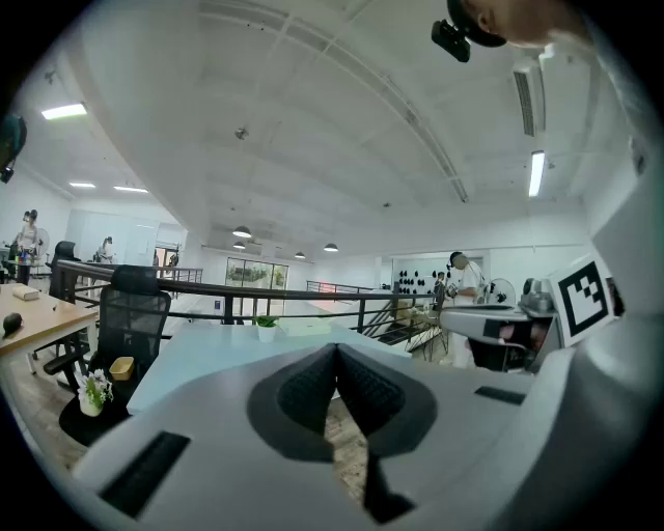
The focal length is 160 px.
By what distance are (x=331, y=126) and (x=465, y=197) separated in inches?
131.95

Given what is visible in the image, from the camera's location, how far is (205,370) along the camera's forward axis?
416 millimetres

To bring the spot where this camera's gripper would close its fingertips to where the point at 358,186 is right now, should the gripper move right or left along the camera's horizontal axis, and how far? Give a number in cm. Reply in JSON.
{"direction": "right", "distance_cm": 69.1}

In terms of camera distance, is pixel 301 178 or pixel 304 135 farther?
pixel 301 178

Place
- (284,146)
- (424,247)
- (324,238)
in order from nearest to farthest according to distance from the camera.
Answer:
(284,146)
(424,247)
(324,238)

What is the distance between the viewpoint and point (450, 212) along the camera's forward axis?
3.304 meters

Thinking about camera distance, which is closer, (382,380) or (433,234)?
(382,380)

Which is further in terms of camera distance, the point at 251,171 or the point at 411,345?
the point at 251,171

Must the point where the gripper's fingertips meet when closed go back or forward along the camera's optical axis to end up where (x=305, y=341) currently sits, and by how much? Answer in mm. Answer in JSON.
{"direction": "forward", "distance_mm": 769}

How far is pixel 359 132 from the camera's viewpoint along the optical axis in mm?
2186

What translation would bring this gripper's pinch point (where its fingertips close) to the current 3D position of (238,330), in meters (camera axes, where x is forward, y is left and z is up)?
(0.758, 0.601, -0.351)

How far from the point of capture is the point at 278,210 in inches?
202.29

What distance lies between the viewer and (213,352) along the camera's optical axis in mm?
552

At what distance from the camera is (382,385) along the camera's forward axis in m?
0.062

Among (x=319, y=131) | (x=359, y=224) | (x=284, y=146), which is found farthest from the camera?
(x=359, y=224)

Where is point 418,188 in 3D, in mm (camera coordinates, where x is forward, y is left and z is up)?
(3336, -2155, 1950)

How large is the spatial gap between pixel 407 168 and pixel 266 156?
10.060 ft

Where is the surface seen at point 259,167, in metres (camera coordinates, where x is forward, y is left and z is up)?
(3.196, 1.719, 2.395)

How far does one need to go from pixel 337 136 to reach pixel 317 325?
10.004 ft

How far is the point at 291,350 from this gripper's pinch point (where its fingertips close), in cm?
76.7

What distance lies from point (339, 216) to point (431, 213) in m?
2.991

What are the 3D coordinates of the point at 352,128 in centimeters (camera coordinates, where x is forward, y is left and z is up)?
(211.6, -35.1, 235.0)

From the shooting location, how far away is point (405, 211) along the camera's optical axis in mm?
4404

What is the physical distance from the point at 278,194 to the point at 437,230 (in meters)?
4.577

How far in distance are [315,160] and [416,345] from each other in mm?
4228

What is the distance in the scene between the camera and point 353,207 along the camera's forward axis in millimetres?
4854

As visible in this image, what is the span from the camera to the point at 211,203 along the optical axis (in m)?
4.435
